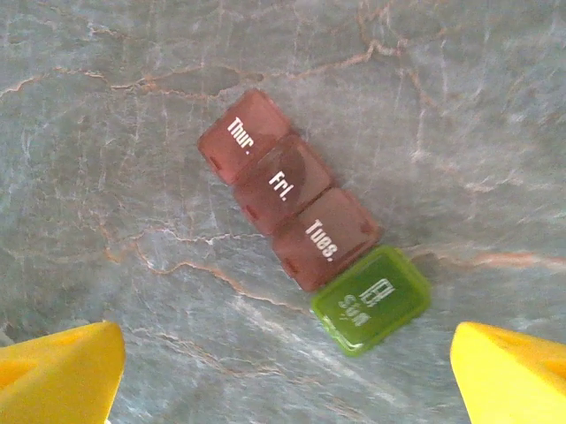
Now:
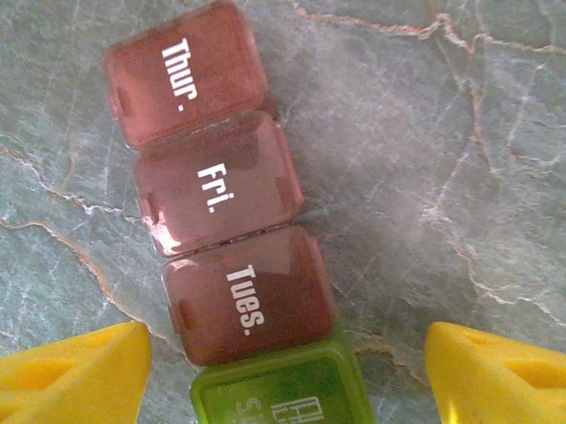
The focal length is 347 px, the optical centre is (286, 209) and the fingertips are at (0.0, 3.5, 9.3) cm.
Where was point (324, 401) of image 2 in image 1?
[390, 279]
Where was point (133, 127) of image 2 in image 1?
[225, 174]
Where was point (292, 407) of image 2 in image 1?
[372, 291]
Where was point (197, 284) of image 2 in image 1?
[292, 244]
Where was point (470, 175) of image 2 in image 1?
[431, 121]
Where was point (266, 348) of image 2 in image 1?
[345, 266]
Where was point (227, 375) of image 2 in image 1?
[328, 289]
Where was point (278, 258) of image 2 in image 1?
[331, 211]
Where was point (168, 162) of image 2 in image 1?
[251, 184]
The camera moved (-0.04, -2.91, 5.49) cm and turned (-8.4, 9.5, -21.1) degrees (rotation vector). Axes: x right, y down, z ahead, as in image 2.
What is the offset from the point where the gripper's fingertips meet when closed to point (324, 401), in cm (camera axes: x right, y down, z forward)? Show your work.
Same point in image 1: (390, 279)
Lens distortion: small
With the camera's turn undone = (390, 279) rotated by (8.4, -9.5, 21.1) degrees = (308, 248)
Shift in y = 248 − 401 = -153 px
Pixels from centre = 248 − 209 = 39 px
Depth = (focal length × move down − pixels from centre × move ahead) ÷ shift = (347 × (-2.91) − 39 × 5.49) ÷ (-153) = (-1009.77 − 214.11) ÷ (-153) = -1223.88 ÷ (-153) = 8.0 cm
Right of the camera = (x − centre x) × depth ÷ focal length = (324 − 286) × 8.0 ÷ 347 = 0.9 cm
Down from the camera = (y − centre y) × depth ÷ focal length = (401 − 209) × 8.0 ÷ 347 = 4.4 cm
From the fingertips = (right, down, depth) − fingertips = (0.9, 4.4, 8.0) − (0.0, 3.5, 9.3) = (0.9, 0.9, -1.3) cm
Between the fingers? yes
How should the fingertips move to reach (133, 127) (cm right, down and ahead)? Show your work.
Same point in image 1: (225, 174)
Lens distortion: small
With the camera's turn undone = (225, 174) rotated by (8.4, -9.5, 21.1) degrees = (190, 88)
Shift in x = 190 − 133 = 57 px
Pixels from centre = 190 − 286 = -96 px
Depth = (focal length × move right − pixels from centre × move ahead) ÷ shift = (347 × (-0.04) − (-96) × 5.49) ÷ 57 = (-13.88 − (-527.04)) ÷ 57 = 513.16 ÷ 57 = 9.0 cm
Right of the camera = (x − centre x) × depth ÷ focal length = (133 − 286) × 9.0 ÷ 347 = -4.0 cm
Down from the camera = (y − centre y) × depth ÷ focal length = (127 − 209) × 9.0 ÷ 347 = -2.1 cm
From the fingertips = (right, down, depth) − fingertips = (-4.0, -2.1, 9.0) − (0.0, 3.5, 9.3) = (-4.0, -5.6, -0.3) cm
Between the fingers? no
